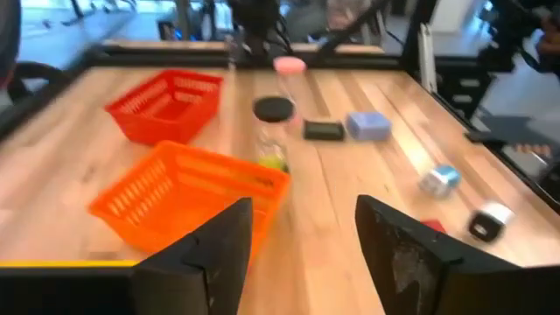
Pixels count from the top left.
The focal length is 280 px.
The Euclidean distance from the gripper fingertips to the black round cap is 215 mm.
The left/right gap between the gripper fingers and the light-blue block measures 121 mm right.
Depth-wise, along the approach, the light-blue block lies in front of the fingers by 329 mm.
